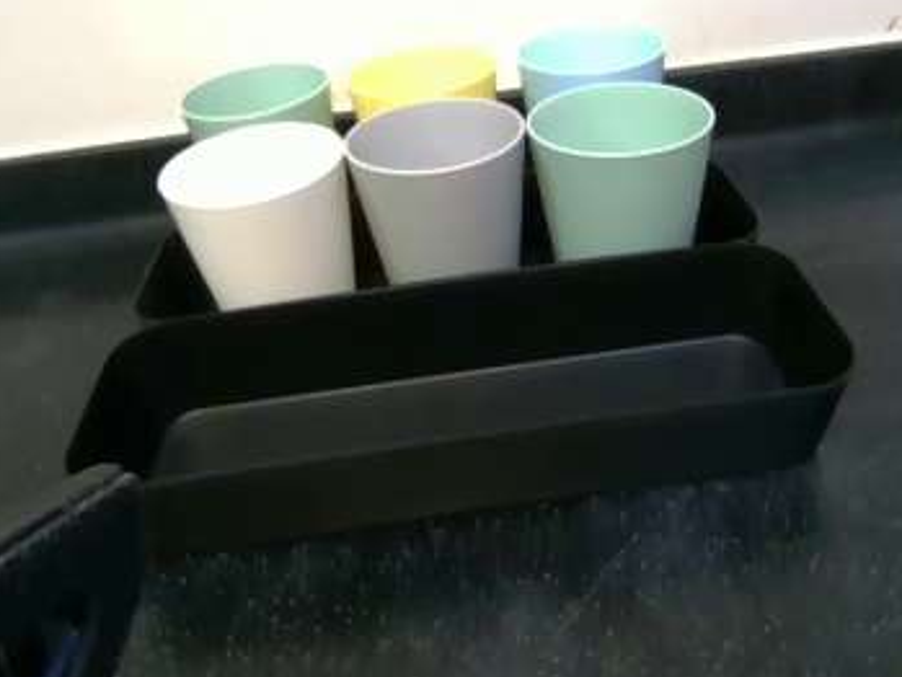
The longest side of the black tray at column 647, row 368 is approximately 26.2 cm.
